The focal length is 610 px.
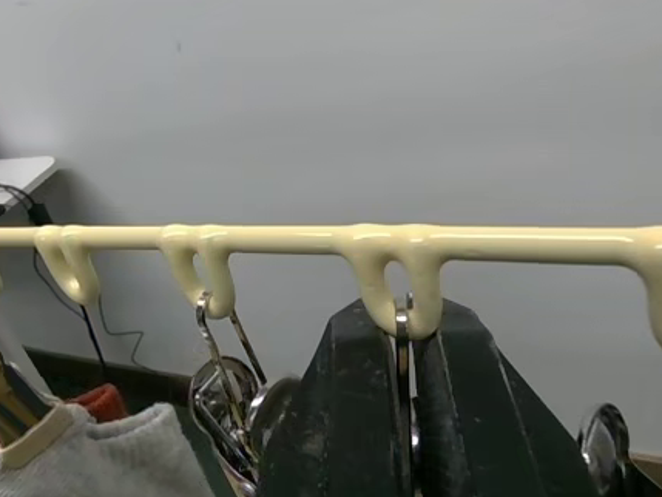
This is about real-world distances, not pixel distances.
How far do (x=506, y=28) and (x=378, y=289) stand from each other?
61.6 cm

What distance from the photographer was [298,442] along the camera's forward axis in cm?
6.6

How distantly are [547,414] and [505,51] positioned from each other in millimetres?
635

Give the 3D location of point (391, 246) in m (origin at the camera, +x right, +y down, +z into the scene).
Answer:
(0.008, 0.000, 0.083)

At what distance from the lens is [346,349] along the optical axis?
0.262 feet

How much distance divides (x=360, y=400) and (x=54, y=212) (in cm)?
110.0

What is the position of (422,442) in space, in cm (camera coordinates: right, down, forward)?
(1.1, 2.4, 7.3)

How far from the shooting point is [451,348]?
0.261 ft

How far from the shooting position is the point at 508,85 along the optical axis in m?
0.66

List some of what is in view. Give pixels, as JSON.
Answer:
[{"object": "clip", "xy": [406, 394]}]

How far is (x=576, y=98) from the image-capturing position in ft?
2.10

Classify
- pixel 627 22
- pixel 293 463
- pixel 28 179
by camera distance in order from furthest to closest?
pixel 28 179 → pixel 627 22 → pixel 293 463

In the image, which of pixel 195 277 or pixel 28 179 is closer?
pixel 195 277

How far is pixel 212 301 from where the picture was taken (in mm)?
108

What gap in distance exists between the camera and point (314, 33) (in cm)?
70.8

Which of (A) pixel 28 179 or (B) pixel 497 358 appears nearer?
(B) pixel 497 358

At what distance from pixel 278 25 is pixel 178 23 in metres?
0.14

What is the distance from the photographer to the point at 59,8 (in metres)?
0.82
